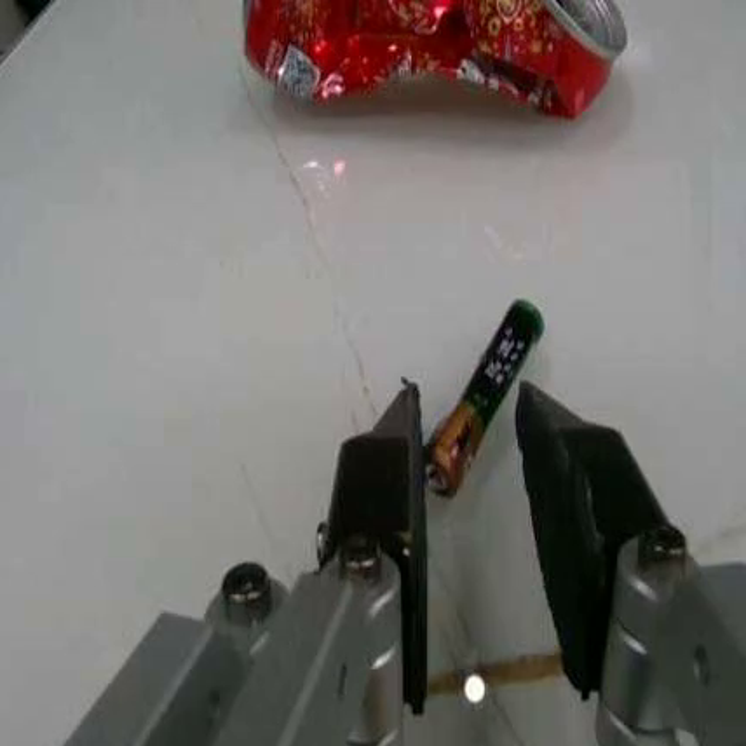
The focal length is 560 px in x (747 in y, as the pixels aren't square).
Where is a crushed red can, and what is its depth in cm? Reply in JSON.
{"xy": [433, 49], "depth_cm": 18.3}
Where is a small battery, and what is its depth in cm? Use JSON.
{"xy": [481, 396], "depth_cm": 12.7}
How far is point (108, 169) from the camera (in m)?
0.201
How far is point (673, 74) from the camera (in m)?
0.193
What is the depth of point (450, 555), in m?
0.117
